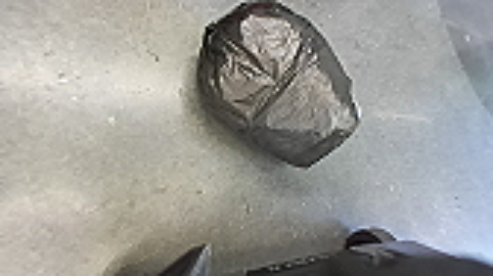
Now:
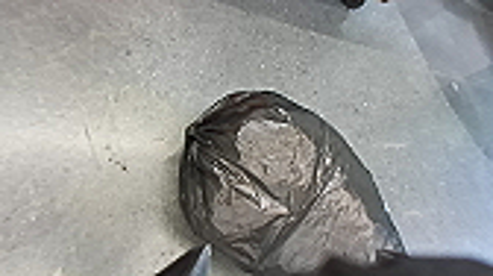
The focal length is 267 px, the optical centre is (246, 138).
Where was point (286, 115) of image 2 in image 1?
[279, 13]
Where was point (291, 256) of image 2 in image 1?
[275, 118]
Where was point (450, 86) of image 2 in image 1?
[462, 38]
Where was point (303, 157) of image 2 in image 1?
[289, 41]
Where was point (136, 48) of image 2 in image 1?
out of view
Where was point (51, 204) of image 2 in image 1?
[106, 73]
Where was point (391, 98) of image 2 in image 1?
[395, 39]
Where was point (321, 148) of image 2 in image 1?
[305, 39]
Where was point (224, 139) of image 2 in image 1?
[232, 26]
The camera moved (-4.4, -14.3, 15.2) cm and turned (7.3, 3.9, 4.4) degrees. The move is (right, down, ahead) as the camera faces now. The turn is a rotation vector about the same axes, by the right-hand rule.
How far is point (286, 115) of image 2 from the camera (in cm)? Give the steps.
In image 1: (279, 13)
Lens distortion: small
With the camera's turn undone = (279, 13) rotated by (-7.3, -3.9, -4.4) degrees = (252, 51)
Disparity in y = 51 − 115 = -64 px
Pixels from centre = 51 − 138 = -87 px
Depth = (focal length × move down − pixels from centre × move ahead) / disparity = (267 × (-14.3) − (-87) × 15.2) / (-64) = (-3818.1 − (-1322.4)) / (-64) = -2495.7 / (-64) = 39.0 cm
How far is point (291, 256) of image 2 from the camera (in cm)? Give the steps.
In image 1: (275, 118)
Lens distortion: small
With the camera's turn undone = (275, 118) rotated by (-7.3, -3.9, -4.4) degrees = (256, 151)
Disparity in y = 151 − 256 = -105 px
Pixels from centre = 151 − 138 = 13 px
Depth = (focal length × move down − pixels from centre × move ahead) / disparity = (267 × (-14.3) − 13 × 15.2) / (-105) = (-3818.1 − 197.6) / (-105) = -4015.7 / (-105) = 38.2 cm
